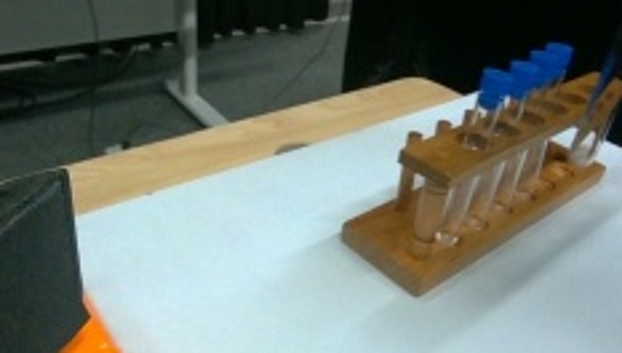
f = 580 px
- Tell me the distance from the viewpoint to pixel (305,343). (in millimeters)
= 308
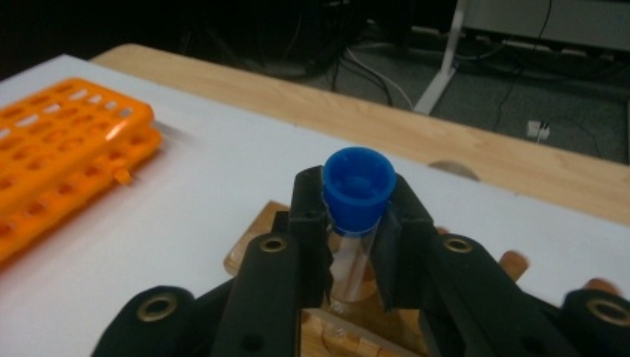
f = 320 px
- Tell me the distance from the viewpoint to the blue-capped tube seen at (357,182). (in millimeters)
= 88
